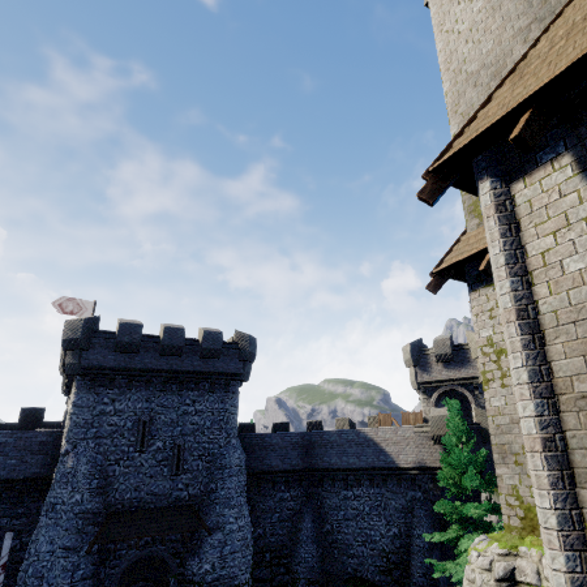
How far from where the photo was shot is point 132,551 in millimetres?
24575

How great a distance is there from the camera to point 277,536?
2963cm

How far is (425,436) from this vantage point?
26930 mm

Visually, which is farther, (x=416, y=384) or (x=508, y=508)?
(x=416, y=384)

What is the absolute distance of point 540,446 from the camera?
14.4ft

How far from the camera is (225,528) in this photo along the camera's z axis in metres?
26.1

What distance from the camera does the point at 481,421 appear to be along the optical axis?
26787 mm

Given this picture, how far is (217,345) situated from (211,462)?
293 inches

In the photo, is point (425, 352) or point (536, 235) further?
point (425, 352)

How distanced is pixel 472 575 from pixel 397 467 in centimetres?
2112

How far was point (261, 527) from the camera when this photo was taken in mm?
29661

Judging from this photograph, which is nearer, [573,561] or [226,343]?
[573,561]

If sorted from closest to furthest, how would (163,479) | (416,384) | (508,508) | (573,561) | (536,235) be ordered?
(573,561), (536,235), (508,508), (163,479), (416,384)

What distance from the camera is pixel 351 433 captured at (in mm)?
29874

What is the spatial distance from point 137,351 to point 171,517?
9816 mm

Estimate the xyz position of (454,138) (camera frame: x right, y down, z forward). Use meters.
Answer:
(2.52, -2.41, 6.19)

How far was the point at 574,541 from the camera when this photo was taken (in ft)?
13.2

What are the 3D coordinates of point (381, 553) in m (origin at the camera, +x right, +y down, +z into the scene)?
(5.85, 16.84, 26.99)

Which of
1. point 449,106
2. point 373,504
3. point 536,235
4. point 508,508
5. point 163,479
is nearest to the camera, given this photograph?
point 536,235

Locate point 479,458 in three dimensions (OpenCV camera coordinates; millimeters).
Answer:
(9756, 8591, 20977)

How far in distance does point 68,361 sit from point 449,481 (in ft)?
73.1

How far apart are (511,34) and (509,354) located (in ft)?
28.6

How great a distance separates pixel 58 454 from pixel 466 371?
2741 centimetres
